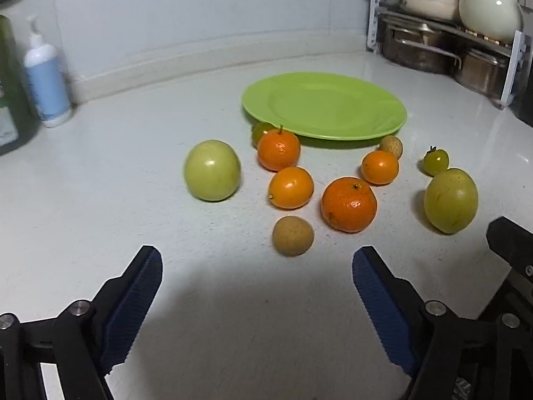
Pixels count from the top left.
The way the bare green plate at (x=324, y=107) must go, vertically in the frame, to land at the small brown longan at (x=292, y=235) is down.
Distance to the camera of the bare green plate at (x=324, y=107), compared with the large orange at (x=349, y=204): farther.
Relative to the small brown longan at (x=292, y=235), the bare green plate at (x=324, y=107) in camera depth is farther.
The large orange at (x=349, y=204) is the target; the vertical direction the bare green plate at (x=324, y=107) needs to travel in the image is down.
